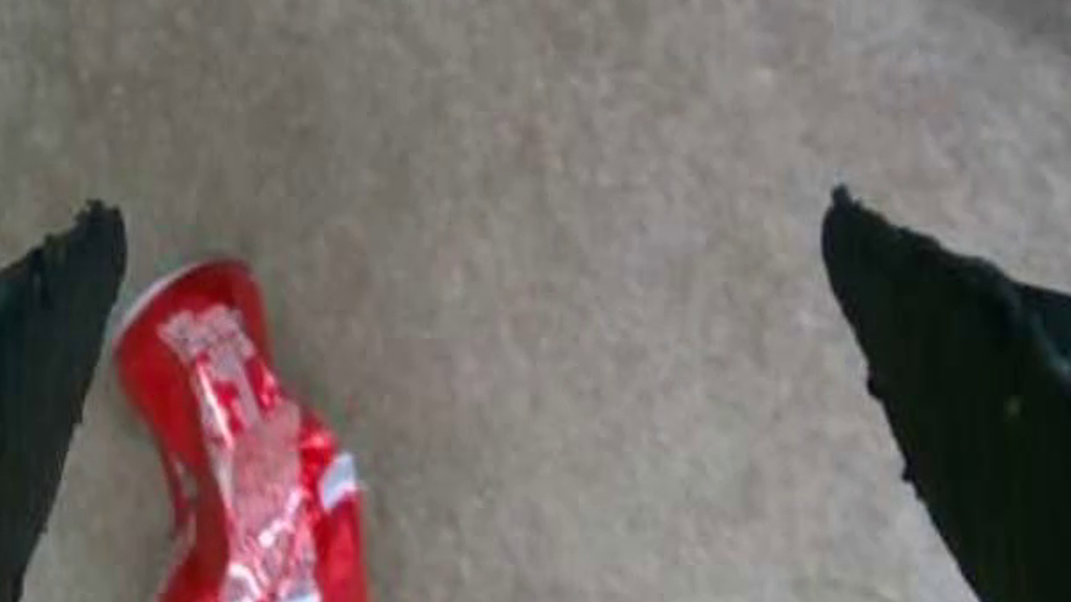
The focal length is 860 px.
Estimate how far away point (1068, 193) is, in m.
0.448
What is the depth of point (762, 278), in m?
0.389
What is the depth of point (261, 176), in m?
0.342
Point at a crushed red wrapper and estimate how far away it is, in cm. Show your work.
Location: (257, 524)
Opposite edges: (173, 536), (363, 518)
Size in the image = √((363 − 173)² + (536 − 518)²) = 191 px
Actual size ≈ 6.1 cm
Distance = focal length × actual size ÷ size in the image = 860 × 6.1 ÷ 191 = 27.5 cm
